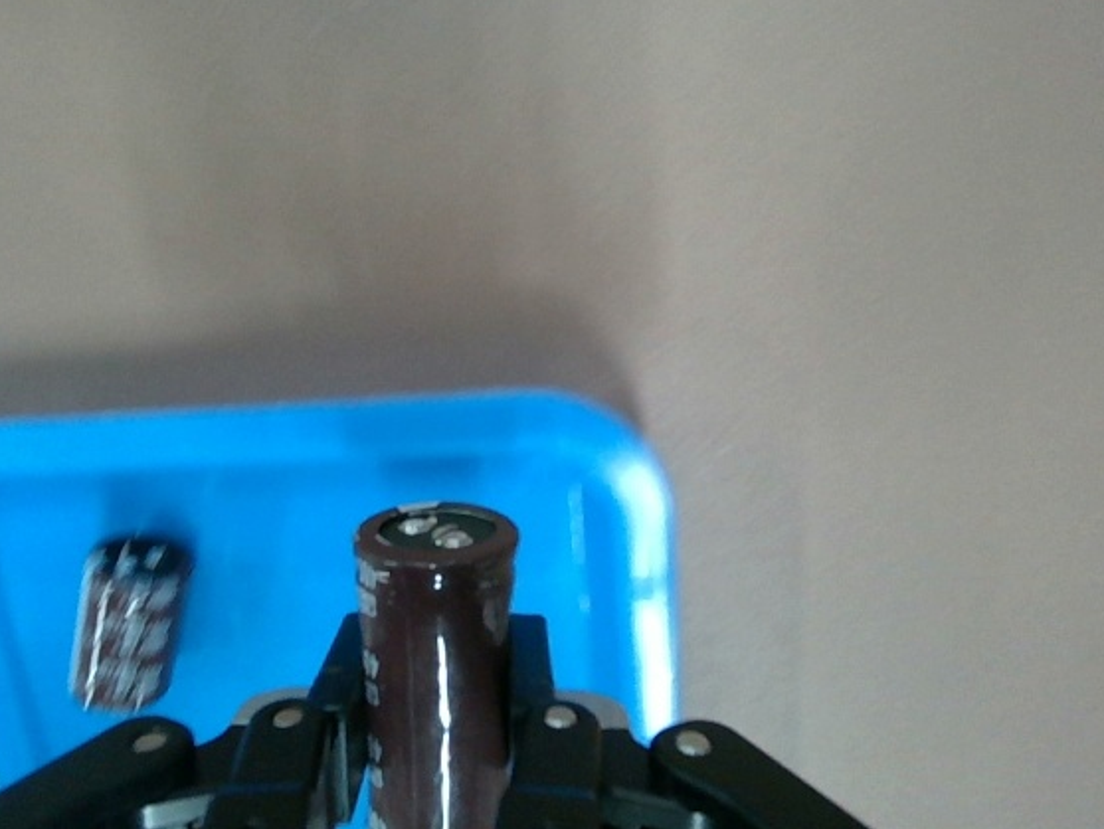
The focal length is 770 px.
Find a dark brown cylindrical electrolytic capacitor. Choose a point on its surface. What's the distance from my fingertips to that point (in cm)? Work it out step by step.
Where the fingertips would meet: pixel (442, 686), depth ≈ 16.4 cm
Dark brown cylindrical electrolytic capacitor: pixel (434, 560), depth ≈ 12.8 cm
Ahead = object depth - fingertip depth = 12.8 - 16.4 = -3.6 cm
Right of the fingertips ≈ 0.1 cm
Down from the fingertips ≈ -3.5 cm
Straight-line distance = √(ahead² + right² + down²) = √((-3.6)² + 0.1² + (-3.5)²) = 5.0 cm
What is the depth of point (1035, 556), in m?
0.220
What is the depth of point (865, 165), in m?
0.197
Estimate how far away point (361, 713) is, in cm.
13.5
